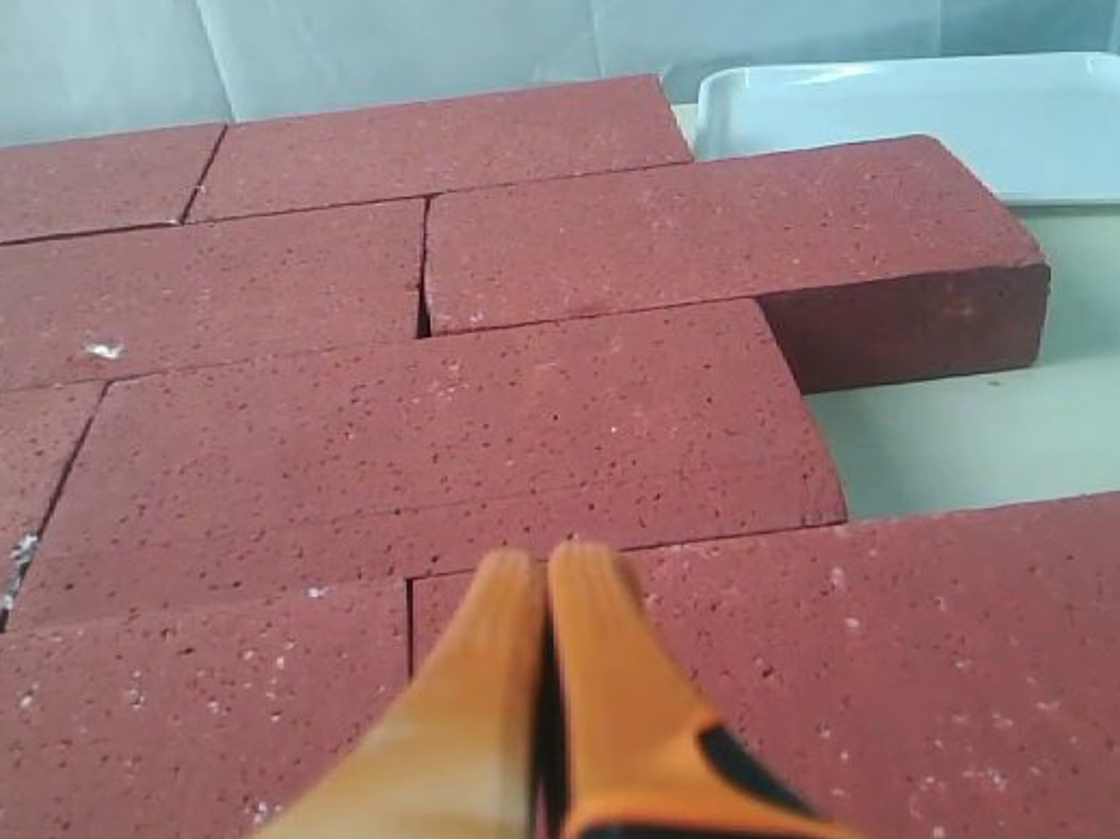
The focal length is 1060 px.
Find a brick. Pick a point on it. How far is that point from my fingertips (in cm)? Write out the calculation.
Where the fingertips would meet: at (552, 627), depth ≈ 12.0 cm
Brick: at (889, 271), depth ≈ 39.9 cm
Forward = object depth - fingertip depth = 39.9 - 12.0 = 27.9 cm
Right of the fingertips ≈ 12.5 cm
Down from the fingertips ≈ -5.9 cm
Total distance = √(forward² + right² + down²) = √(27.9² + 12.5² + (-5.9)²) = 31.1 cm
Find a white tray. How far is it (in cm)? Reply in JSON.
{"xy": [1047, 128], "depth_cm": 59.7}
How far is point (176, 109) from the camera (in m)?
0.70
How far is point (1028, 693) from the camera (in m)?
0.25
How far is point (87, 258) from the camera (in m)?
0.47
